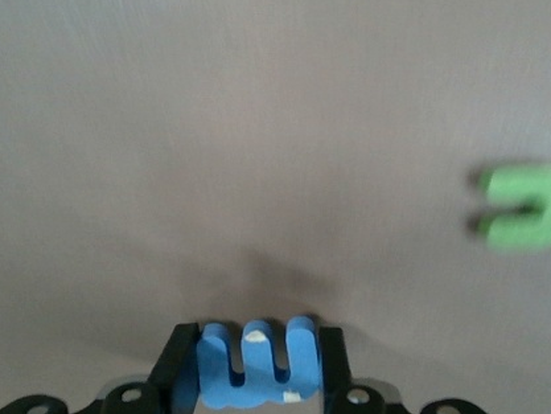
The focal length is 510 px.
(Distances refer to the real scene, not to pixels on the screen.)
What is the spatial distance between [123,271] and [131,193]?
0.082 ft

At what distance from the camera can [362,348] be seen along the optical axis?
0.546 feet

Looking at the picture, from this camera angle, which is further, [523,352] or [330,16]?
[523,352]

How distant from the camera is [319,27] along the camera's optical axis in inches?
5.68

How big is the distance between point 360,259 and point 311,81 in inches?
2.23

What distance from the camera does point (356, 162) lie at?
15.3cm

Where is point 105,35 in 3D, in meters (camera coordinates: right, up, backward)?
(-0.049, 0.050, -0.146)

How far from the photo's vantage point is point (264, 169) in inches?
6.06

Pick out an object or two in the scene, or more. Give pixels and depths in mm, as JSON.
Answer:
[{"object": "green hooked letter", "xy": [527, 208], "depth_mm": 154}, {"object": "blue letter", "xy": [258, 363], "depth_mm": 156}]

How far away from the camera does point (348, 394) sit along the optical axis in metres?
0.120

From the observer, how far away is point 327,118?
150mm

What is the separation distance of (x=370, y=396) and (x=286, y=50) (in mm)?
94

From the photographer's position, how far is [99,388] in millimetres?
171

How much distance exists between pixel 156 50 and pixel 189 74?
0.012m

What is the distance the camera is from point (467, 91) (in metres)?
0.147

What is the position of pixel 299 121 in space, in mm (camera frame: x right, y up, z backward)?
(7, 25, -150)

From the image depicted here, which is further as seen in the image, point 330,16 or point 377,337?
point 377,337
